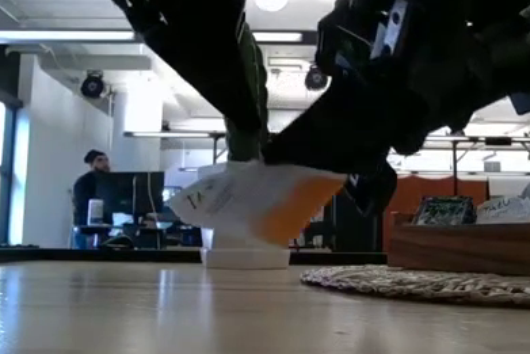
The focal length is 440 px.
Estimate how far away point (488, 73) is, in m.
0.28
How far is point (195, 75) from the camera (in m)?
0.25
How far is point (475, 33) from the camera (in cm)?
28.9
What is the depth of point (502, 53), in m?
0.29
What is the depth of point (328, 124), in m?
0.26
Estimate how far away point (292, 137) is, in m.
0.26
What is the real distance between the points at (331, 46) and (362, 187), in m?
0.11
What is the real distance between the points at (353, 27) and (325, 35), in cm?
2.7
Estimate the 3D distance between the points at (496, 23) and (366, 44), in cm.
8.8
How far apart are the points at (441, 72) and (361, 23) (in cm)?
6.6
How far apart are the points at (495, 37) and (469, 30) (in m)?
0.02
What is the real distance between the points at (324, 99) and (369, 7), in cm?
5.7
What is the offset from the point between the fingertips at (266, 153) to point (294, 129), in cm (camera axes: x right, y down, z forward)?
1.7, -1.4, -0.2
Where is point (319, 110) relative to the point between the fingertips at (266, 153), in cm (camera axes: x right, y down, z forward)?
3.2, -2.6, 0.1
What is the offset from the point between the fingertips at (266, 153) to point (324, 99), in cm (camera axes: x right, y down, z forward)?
3.5, -3.3, 0.2
